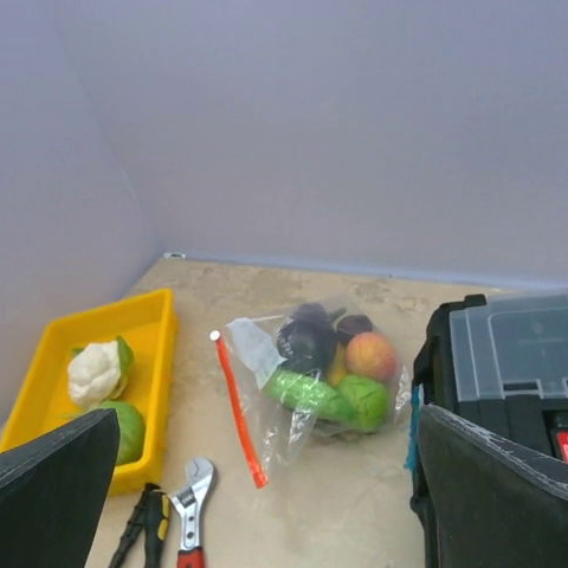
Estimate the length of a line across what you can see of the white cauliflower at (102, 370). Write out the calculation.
True span ≈ 9.6 cm
Edge pixels: (69, 382), (131, 361)
Apparent span = √((131 − 69)² + (382 − 361)²) = 65 px
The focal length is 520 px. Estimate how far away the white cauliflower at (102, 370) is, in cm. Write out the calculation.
Distance = focal length × true span ÷ apparent span = 520 × 9.6 ÷ 65 = 76.8 cm
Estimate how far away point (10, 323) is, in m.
0.883
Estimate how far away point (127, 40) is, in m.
0.830
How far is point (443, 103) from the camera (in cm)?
65.9
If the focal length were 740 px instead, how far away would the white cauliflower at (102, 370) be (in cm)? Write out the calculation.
Distance = focal length × true span ÷ apparent span = 740 × 9.6 ÷ 65 = 109.3 cm
